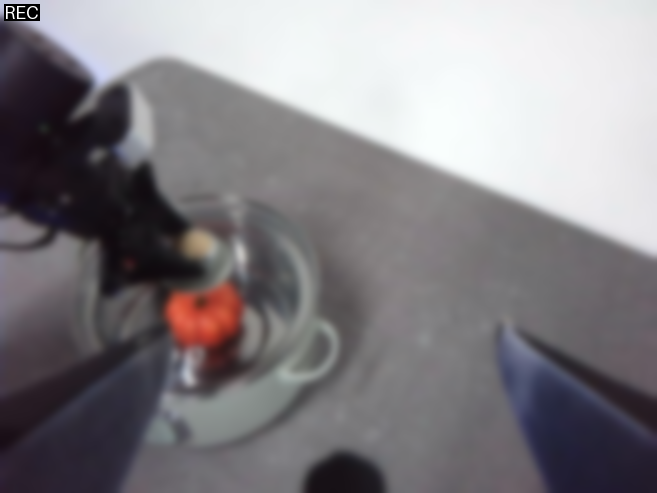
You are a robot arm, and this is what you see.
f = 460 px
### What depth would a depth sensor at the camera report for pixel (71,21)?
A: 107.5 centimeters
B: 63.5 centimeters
A: 107.5 centimeters

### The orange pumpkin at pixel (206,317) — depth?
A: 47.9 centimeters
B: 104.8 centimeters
A: 47.9 centimeters

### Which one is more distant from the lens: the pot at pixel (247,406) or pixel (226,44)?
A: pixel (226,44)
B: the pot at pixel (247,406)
A: pixel (226,44)

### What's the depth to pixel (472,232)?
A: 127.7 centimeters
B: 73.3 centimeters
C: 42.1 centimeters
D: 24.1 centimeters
B: 73.3 centimeters

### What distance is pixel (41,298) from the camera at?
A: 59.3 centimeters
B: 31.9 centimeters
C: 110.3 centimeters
A: 59.3 centimeters

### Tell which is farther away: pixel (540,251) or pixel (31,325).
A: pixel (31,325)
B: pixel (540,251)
B: pixel (540,251)

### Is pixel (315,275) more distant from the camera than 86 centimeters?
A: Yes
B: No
B: No

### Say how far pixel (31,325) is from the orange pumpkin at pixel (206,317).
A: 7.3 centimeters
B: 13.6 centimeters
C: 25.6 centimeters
C: 25.6 centimeters

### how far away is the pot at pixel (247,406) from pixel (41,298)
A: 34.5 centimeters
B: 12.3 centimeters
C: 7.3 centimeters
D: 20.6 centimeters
A: 34.5 centimeters

